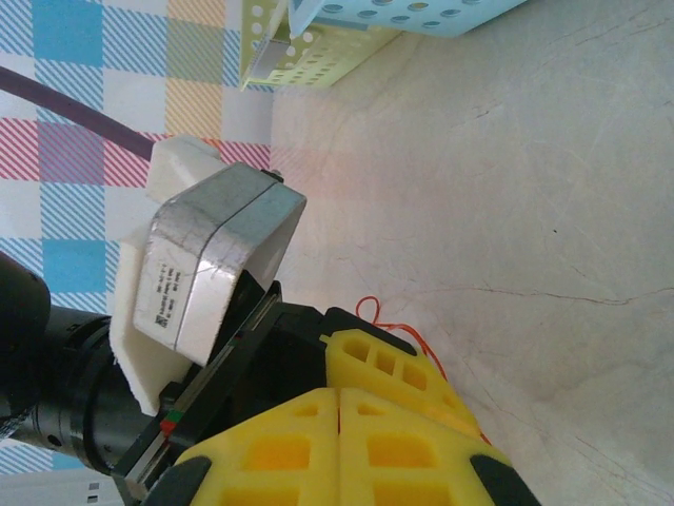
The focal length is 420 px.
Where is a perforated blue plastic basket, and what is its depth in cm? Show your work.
Location: (443, 18)
Edges: (290, 18), (492, 18)
Apparent size = 492 − 290 = 202 px
Actual size ≈ 8.6 cm
Depth = focal length × actual size / apparent size = 420 × 8.6 / 202 = 17.9 cm
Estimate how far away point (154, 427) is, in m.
0.120
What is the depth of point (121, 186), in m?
0.652
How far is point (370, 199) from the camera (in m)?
0.304
